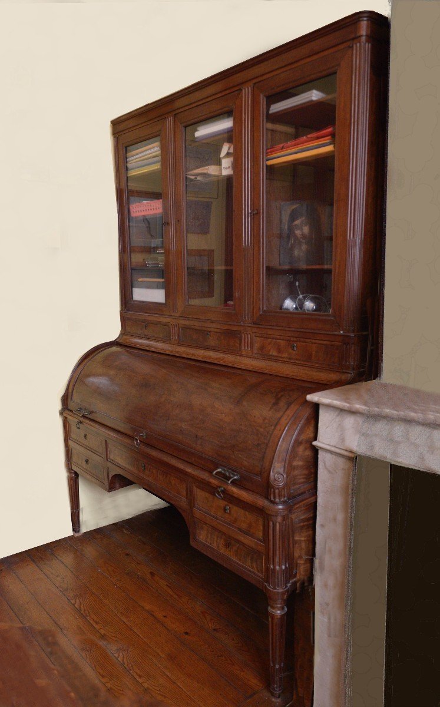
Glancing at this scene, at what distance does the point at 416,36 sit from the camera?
4.63ft

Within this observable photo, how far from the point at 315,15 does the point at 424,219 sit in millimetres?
1078

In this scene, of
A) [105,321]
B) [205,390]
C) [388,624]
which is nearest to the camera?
[388,624]

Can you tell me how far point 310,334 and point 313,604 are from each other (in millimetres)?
872

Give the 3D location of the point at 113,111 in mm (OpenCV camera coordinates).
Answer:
(-554, -1263, 2855)

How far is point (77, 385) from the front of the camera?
2818mm

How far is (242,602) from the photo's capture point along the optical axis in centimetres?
239

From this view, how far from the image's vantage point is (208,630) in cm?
221

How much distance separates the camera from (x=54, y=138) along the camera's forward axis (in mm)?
2705

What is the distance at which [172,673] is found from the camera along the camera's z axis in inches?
78.0

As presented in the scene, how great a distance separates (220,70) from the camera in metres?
2.45

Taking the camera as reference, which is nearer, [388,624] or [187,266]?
[388,624]

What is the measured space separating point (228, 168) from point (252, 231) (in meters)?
0.30

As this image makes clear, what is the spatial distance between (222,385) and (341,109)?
1.01m

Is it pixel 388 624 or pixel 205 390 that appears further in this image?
pixel 205 390

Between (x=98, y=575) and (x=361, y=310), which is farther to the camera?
(x=98, y=575)

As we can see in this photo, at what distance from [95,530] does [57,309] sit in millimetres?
1235

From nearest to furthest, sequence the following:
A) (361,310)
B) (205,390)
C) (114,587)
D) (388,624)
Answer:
1. (388,624)
2. (361,310)
3. (205,390)
4. (114,587)

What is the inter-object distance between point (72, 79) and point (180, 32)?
58 centimetres

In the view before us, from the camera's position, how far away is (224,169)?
7.12 ft

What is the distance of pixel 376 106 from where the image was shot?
1671 millimetres

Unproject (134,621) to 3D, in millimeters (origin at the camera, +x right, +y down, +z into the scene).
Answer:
(-356, 1109, 2264)

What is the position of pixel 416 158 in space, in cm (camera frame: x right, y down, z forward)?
(53, -52, 146)
